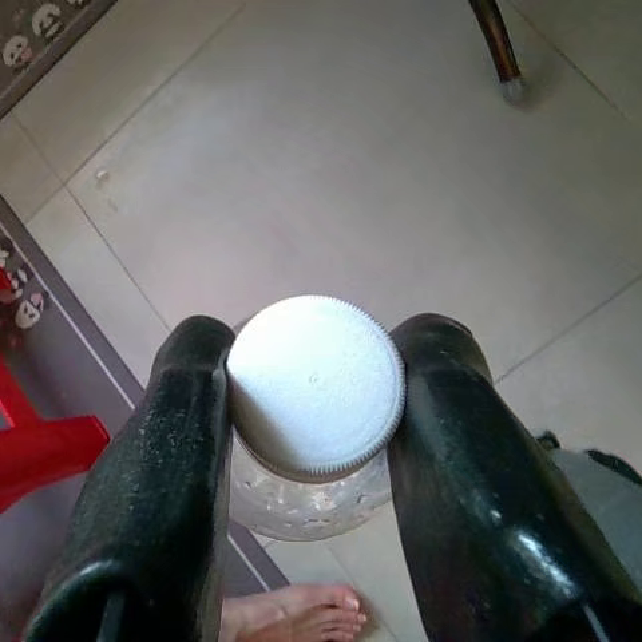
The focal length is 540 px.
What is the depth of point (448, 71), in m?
0.630
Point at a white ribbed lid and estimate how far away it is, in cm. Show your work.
Pixel: (313, 367)
Edges: (311, 295), (322, 481)
Apparent size = sqrt((322 - 311)^2 + (481 - 295)^2) = 186 px
True size: about 2.9 cm
Depth = focal length * true size / apparent size = 540 * 2.9 / 186 = 8.4 cm
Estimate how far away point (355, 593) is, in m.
0.660
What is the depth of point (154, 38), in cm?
76.2
